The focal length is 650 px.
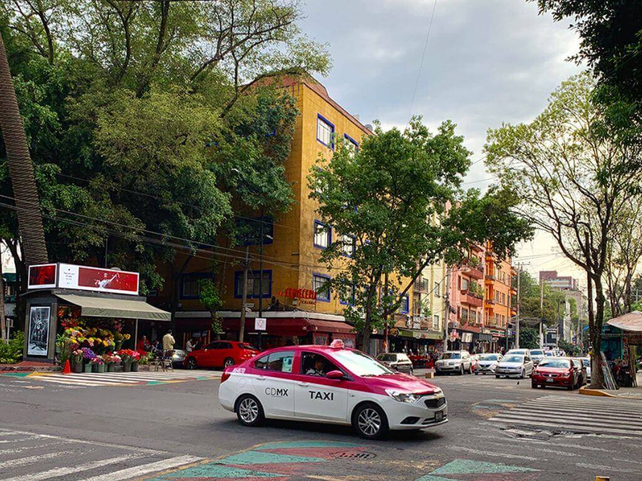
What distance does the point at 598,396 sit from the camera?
84.6 ft

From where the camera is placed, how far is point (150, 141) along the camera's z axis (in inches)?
1185

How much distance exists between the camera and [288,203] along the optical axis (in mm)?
40906

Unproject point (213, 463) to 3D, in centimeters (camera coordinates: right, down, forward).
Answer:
(-141, 293, 858)

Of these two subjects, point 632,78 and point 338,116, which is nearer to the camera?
point 632,78

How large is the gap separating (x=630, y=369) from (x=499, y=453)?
2738 cm

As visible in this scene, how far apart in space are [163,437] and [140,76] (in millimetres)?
26857

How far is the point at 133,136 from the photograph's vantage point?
97.1ft

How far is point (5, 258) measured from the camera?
5988 centimetres

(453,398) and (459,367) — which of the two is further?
(459,367)

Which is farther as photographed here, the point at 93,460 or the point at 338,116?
the point at 338,116

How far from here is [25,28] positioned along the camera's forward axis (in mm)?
36500

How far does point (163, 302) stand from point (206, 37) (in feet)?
66.4

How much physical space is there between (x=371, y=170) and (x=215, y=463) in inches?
1134

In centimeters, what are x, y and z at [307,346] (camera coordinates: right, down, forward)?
(-25, 197, 1211)

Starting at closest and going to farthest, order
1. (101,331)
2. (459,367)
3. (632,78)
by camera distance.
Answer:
(632,78) → (101,331) → (459,367)

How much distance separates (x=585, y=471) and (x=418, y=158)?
27.9 meters

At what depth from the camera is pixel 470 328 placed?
74562 mm

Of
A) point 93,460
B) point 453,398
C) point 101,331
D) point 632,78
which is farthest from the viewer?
point 101,331

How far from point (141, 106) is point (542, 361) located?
2249 centimetres

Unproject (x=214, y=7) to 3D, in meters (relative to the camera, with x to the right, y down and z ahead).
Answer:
(-5.57, -12.22, 34.34)

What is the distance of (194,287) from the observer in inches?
1826

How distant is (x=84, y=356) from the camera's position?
2652cm
